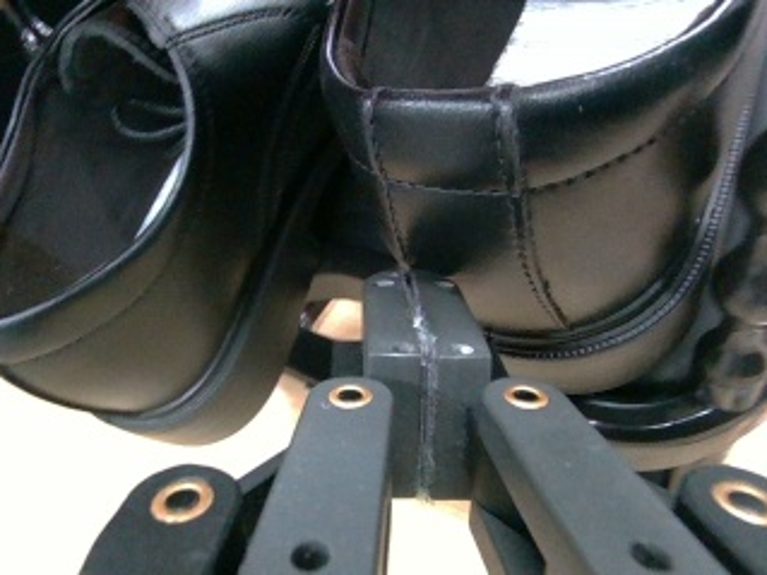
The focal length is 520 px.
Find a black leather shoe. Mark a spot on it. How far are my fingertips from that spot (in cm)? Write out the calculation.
Where the fingertips would meet: at (405, 316), depth ≈ 11.2 cm
Black leather shoe: at (119, 265), depth ≈ 13.5 cm
Ahead = object depth − fingertip depth = 13.5 − 11.2 = 2.3 cm
Right of the fingertips ≈ -7.2 cm
Down from the fingertips ≈ -1.2 cm
Total distance = √(ahead² + right² + down²) = √(2.3² + (-7.2)² + (-1.2)²) = 7.7 cm
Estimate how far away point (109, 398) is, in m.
0.157
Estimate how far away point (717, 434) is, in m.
0.134
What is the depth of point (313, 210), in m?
0.199
